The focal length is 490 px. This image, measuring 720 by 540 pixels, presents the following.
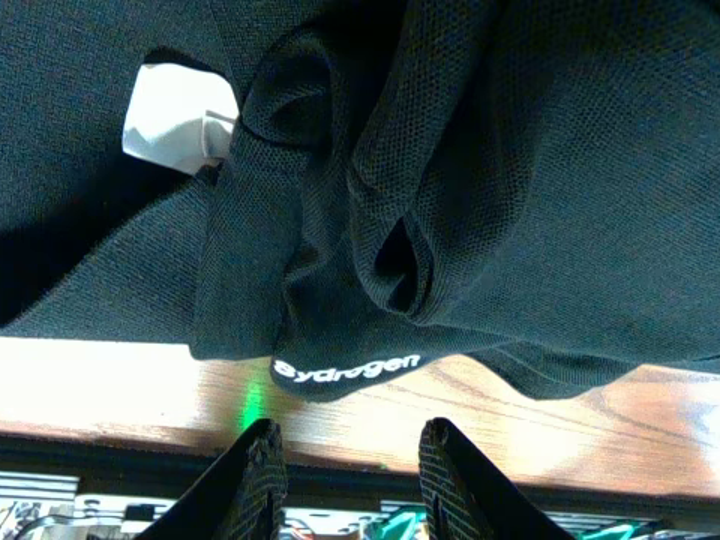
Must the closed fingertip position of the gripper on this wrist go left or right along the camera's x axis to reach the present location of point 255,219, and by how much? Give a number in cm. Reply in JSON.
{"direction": "left", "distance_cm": 2.6}

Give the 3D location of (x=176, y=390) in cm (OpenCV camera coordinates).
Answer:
(-9.3, 6.1, 24.5)

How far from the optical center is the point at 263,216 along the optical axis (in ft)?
0.436

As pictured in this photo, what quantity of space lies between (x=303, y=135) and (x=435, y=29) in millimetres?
43

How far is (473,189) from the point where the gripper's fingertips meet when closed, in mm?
59

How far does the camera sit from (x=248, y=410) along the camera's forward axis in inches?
10.53

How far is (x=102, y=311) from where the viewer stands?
0.139m

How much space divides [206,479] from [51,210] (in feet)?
0.329

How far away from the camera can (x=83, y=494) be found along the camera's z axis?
0.912ft

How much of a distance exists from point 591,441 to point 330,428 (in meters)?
0.185

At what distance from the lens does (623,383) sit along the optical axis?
0.269 meters

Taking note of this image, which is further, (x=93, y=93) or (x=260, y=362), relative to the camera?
(x=260, y=362)

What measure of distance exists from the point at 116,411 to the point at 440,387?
17.5 cm

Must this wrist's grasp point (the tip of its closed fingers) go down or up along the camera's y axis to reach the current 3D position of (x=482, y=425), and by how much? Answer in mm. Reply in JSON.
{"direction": "down", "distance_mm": 62}

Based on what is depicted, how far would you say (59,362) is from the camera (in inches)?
8.54

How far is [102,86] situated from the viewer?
4.49 inches

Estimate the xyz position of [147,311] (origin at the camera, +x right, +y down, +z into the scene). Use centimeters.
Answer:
(-6.4, 1.2, 14.6)

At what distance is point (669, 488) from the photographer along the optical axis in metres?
0.449

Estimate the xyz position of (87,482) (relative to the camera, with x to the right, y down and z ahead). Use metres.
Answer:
(-0.160, 0.125, 0.281)

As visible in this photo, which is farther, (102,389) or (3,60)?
(102,389)

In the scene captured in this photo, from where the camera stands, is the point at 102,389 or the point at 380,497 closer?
the point at 102,389

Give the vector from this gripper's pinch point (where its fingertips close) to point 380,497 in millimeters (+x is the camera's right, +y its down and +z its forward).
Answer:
(17, 130, 256)

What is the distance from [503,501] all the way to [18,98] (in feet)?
0.421

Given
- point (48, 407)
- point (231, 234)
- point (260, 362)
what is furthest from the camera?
point (48, 407)

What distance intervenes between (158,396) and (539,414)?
0.220 m

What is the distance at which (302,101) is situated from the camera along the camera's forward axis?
11.6 cm

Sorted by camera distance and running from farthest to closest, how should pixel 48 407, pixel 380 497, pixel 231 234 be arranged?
pixel 380 497
pixel 48 407
pixel 231 234
